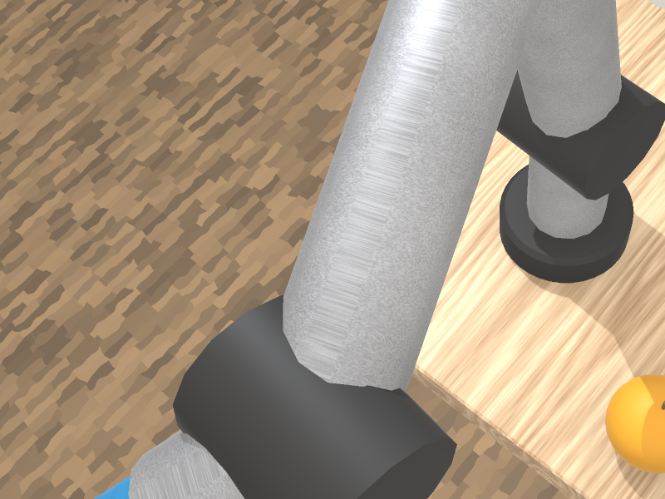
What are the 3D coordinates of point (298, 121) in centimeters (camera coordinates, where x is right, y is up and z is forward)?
(-6.9, 26.2, 186.4)

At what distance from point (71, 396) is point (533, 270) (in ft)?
3.794

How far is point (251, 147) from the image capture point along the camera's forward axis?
6.066 ft

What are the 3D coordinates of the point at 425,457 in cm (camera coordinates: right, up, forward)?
(3.3, -7.4, 32.4)

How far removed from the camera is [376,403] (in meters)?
0.323

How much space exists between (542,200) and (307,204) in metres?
1.135

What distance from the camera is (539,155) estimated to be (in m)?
0.584

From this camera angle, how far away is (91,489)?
154.1 cm

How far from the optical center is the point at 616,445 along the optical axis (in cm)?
59.2

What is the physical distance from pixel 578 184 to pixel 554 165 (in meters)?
0.019

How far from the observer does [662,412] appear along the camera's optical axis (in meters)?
0.573

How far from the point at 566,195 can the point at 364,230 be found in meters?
0.329

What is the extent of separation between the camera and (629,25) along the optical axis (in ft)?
2.640

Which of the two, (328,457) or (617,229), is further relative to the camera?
(617,229)

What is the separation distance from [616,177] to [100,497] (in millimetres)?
383

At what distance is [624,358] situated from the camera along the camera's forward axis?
0.655 metres

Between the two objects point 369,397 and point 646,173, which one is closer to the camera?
point 369,397

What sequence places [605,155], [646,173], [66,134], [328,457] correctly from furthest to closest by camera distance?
[66,134]
[646,173]
[605,155]
[328,457]

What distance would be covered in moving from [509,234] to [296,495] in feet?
1.348

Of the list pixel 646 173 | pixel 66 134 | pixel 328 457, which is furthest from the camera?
pixel 66 134

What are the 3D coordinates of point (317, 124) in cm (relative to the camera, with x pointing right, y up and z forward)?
(-3.1, 25.4, 185.2)

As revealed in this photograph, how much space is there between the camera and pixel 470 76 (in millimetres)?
335

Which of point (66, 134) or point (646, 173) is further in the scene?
point (66, 134)
